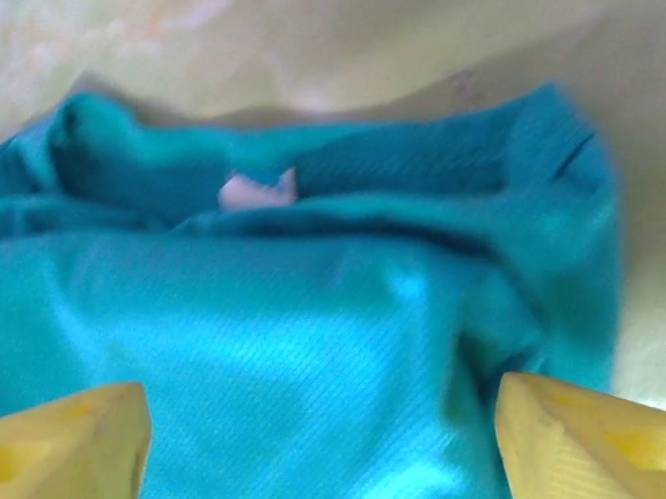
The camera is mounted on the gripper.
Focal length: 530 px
- the pale scrap in-plane end effector correction (mm; count right and up as positive): [-17, 11]
- fingertip plane to the pale scrap (mm): 67
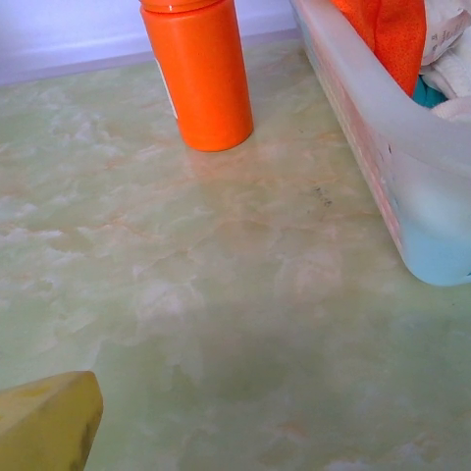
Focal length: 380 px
- the orange plastic cup in-plane end effector correction (mm; use signs: + is right and up): [-50, 65]
- fingertip plane to the orange plastic cup (mm): 171
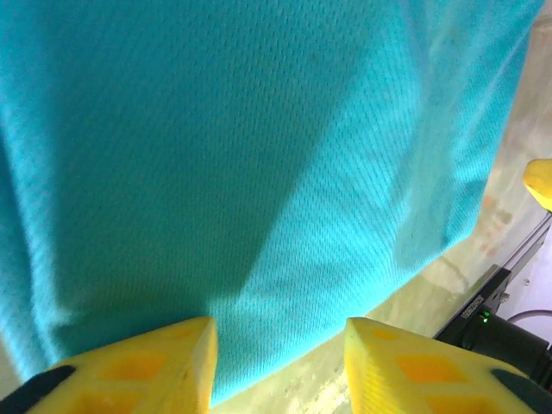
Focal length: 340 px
- the teal cloth at (260, 155) in-plane end effector correction (mm; positive means right and up): [-5, 42]
- fingertip plane to the teal cloth at (260, 155) (mm): 12
